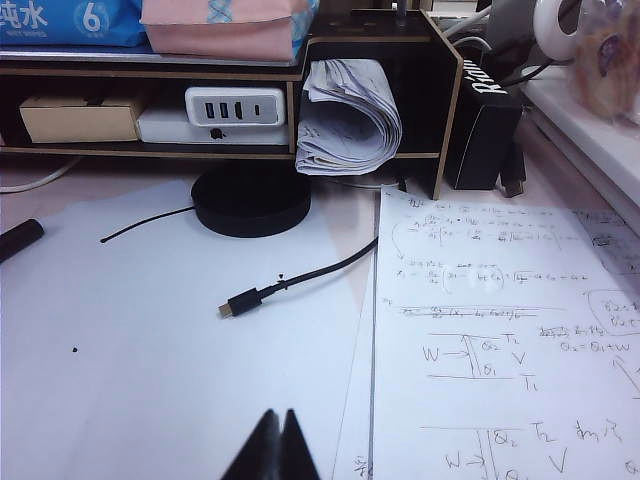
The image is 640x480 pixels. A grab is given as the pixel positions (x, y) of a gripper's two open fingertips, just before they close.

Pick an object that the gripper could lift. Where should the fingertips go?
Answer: [[311, 269], [334, 289]]

